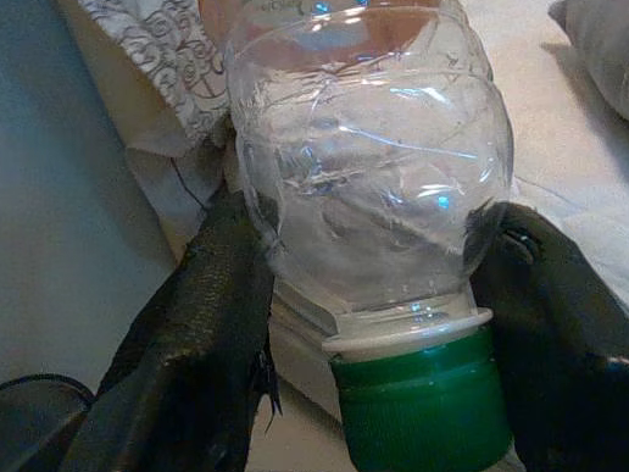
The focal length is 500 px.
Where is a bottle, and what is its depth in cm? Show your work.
Pixel: (371, 118)
Edge pixels: (247, 204), (510, 140)
Span in pixels = √((510 - 247)² + (204 - 140)²) = 271 px
Actual span ≈ 4.4 cm
Distance from the camera = focal length · actual span / span in pixels = 500 · 4.4 / 271 = 8.1 cm
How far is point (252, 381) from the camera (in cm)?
7.4
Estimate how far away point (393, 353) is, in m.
0.069
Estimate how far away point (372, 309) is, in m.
0.075
